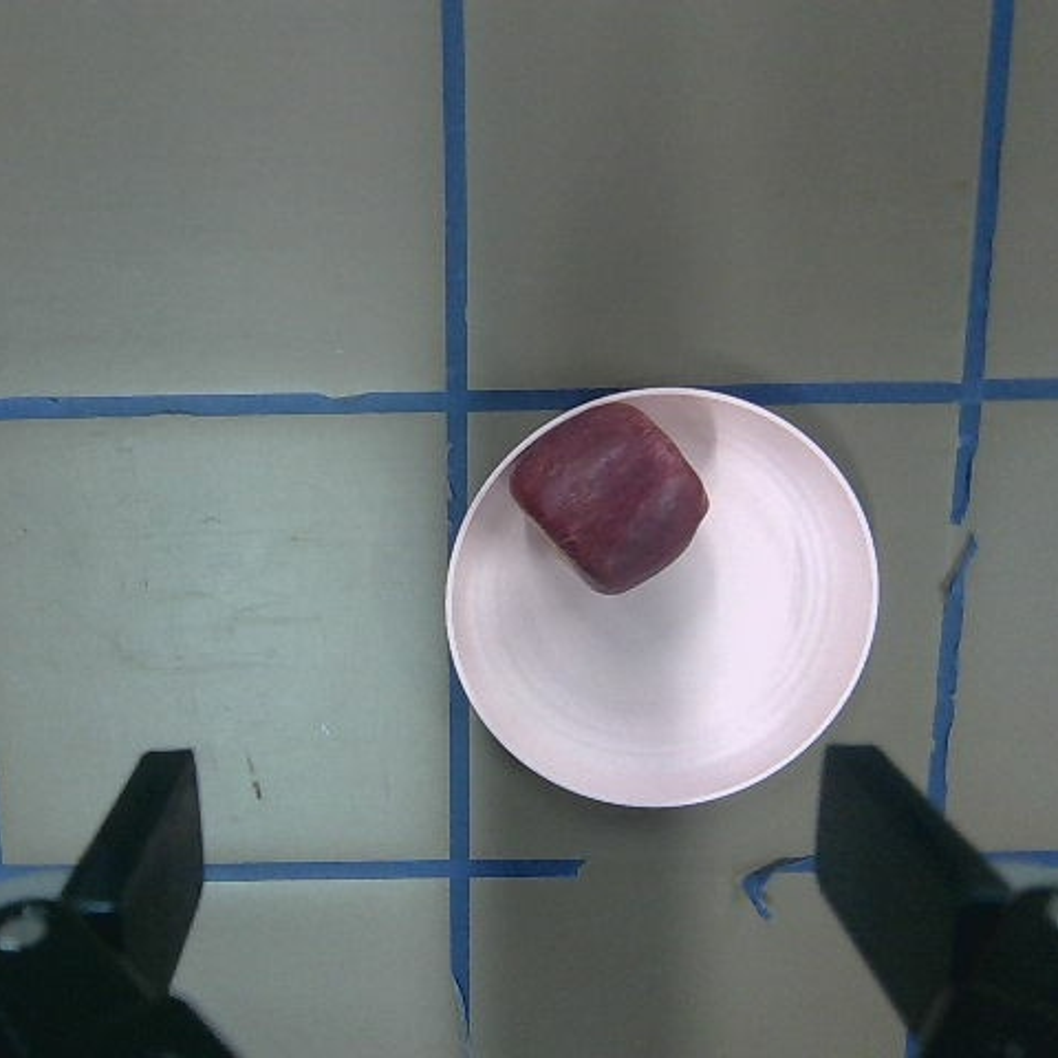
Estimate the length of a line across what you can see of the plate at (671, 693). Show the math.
True span ≈ 19.7 cm
Edge pixels: (509, 749), (815, 444)
Span in the image = √((815 - 509)² + (749 - 444)²) = 432 px
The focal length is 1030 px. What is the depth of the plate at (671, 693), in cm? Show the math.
Distance from the camera = focal length × true span / span in the image = 1030 × 19.7 / 432 = 47.0 cm
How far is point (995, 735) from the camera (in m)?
0.510
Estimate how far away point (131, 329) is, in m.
0.474
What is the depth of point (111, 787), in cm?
51.8
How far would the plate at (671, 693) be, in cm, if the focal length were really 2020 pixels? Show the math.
Distance from the camera = focal length × true span / span in the image = 2020 × 19.7 / 432 = 92.1 cm
